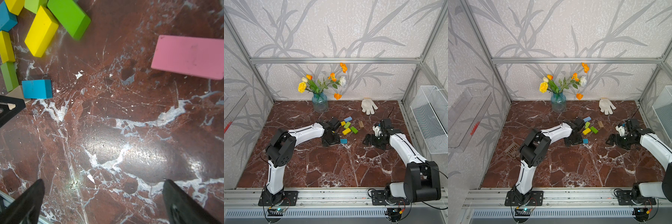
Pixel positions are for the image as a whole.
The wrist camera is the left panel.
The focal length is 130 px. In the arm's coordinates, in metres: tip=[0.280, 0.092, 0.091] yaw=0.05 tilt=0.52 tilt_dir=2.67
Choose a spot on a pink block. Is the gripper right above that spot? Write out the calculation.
Pink block: pixel (193, 56)
Where the gripper would land: (132, 140)
Gap right in the picture ≈ 0.055 m
Gap up in the picture ≈ 0.092 m
Picture right, in the arm's axes = (cos(yaw), sin(yaw)) = (cos(0.05), sin(0.05)) = (0.999, 0.050)
Picture up, in the arm's axes = (-sin(yaw), cos(yaw)) = (-0.050, 0.999)
Move = gap right * picture right + gap up * picture up = 0.055 * (0.999, 0.050) + 0.092 * (-0.050, 0.999) = (0.050, 0.095) m
Goal = tip + move = (0.280, 0.092) + (0.050, 0.095) = (0.330, 0.187) m
Length of the move = sqrt(0.050^2 + 0.095^2) = 0.107 m
Lined up (within 0.02 m)? 0.107 >= 0.02, so no
